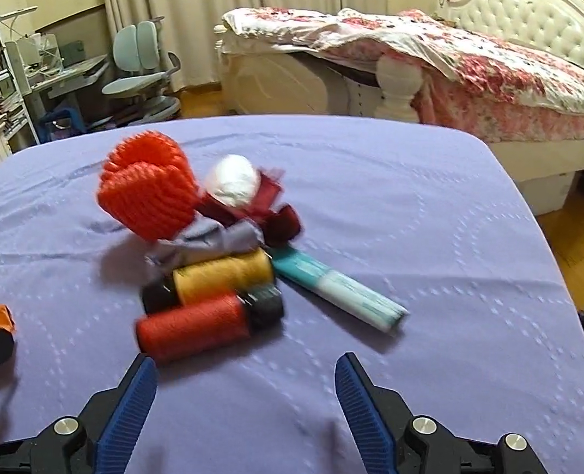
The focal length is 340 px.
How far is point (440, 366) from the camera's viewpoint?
0.459 ft

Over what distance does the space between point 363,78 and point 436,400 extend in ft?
2.247

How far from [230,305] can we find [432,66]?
61.2 cm

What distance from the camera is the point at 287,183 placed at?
269 millimetres

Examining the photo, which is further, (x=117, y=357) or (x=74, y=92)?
(x=74, y=92)

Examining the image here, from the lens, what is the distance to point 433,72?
0.582 metres

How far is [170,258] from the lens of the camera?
0.565ft

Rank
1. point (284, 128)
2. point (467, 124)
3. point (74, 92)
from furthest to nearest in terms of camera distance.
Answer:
point (74, 92) > point (467, 124) > point (284, 128)

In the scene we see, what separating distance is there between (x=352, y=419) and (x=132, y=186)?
0.166 metres

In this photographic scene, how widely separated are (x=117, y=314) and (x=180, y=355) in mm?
58

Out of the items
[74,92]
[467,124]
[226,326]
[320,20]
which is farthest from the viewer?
[74,92]

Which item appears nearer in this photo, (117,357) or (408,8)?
(117,357)

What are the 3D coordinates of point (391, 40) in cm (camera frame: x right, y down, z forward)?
(18.8, -35.4, 51.1)

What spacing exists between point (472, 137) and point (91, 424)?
42.2cm

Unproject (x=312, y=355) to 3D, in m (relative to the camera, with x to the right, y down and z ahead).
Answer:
(0.011, 0.055, 0.150)

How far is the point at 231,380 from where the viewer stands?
0.140 metres

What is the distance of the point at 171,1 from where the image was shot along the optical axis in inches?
81.66

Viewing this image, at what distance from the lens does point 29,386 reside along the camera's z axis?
12.9 centimetres

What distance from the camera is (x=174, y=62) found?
2073 mm

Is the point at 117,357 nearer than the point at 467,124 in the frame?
Yes

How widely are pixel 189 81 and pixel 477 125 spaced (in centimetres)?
251.5

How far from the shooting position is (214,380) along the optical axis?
0.140 metres

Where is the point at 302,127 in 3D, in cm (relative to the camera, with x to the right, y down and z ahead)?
(1.4, -12.4, 36.5)
